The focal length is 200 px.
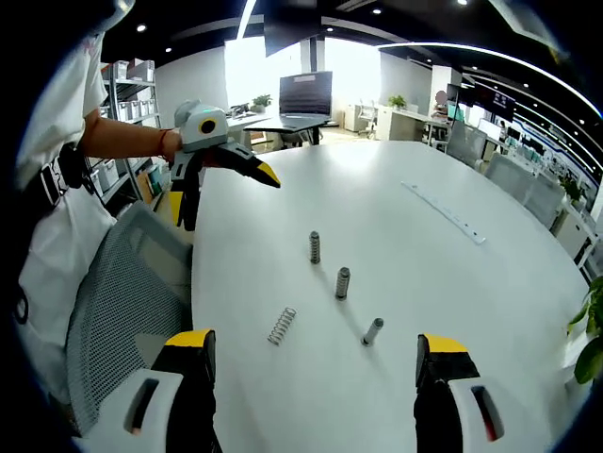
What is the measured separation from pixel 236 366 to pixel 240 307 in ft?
0.292

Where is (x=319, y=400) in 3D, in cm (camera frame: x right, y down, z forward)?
(1.0, 17.8, 17.2)

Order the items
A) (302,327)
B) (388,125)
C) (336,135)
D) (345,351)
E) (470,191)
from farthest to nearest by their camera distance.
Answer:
(336,135)
(388,125)
(470,191)
(302,327)
(345,351)

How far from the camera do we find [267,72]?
9.170 feet

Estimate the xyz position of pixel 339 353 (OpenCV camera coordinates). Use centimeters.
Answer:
(3.5, 13.6, 21.5)

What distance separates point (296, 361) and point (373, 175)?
0.548 m

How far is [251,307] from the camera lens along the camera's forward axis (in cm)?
26.6

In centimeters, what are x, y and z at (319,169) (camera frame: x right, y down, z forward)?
(2.8, -22.8, 60.6)

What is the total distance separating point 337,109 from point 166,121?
3.679 m

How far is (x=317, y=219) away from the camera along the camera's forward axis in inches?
16.15

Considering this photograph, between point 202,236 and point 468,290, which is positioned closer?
point 468,290

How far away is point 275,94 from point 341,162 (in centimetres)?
378.0

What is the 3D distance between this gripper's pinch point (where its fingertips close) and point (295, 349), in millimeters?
121

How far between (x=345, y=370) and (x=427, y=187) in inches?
22.07

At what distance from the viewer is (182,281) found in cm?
31.0

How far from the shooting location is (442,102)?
2.556 m

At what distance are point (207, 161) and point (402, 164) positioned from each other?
2.148 feet

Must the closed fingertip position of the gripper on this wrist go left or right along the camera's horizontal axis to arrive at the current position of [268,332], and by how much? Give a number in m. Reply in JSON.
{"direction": "left", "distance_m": 0.060}

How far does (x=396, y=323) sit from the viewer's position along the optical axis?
23.9 cm

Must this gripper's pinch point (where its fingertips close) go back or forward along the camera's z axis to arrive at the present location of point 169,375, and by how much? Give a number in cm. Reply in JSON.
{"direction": "back", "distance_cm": 5.4}

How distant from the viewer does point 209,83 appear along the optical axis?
98.56 inches

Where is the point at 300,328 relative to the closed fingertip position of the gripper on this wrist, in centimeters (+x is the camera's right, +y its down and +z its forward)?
(-1.8, 5.2, 11.7)

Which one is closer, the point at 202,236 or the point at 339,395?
the point at 339,395

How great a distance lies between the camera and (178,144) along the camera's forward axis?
24.4cm

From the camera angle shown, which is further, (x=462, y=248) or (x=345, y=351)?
(x=462, y=248)

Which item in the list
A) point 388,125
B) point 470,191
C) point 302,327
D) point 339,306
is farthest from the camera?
point 388,125

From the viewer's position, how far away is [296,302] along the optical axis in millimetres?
271
